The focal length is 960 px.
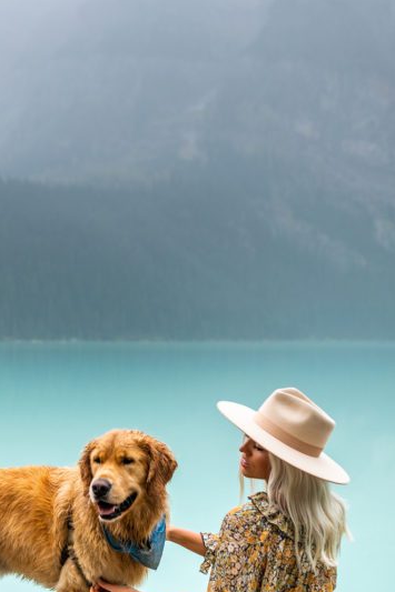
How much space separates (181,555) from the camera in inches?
478

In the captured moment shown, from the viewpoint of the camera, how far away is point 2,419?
73.9 feet

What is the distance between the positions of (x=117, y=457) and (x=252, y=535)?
44cm

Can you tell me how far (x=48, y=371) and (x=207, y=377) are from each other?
6612mm

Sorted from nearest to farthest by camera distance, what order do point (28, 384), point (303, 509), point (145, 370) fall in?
point (303, 509) → point (28, 384) → point (145, 370)

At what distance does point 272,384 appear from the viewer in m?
38.3

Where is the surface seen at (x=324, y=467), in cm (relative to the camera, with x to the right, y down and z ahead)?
(34, 47, 260)

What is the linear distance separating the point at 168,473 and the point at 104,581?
0.38 meters

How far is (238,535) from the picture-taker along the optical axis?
8.64 ft

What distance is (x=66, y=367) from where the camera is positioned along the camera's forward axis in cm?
4246

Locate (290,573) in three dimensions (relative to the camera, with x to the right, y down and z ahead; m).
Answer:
(0.26, 0.76, 2.61)

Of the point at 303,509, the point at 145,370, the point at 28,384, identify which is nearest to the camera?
the point at 303,509

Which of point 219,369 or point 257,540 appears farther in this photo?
point 219,369

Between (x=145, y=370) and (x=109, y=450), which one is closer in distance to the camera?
(x=109, y=450)

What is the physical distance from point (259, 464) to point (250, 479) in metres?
0.08

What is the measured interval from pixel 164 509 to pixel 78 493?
0.87ft

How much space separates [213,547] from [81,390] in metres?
28.1

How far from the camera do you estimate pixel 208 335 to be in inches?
3074

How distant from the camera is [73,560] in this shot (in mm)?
2836

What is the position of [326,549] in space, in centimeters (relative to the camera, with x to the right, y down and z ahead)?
(35, 69, 261)

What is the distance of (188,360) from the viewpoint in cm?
5047

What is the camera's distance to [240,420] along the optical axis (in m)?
2.69
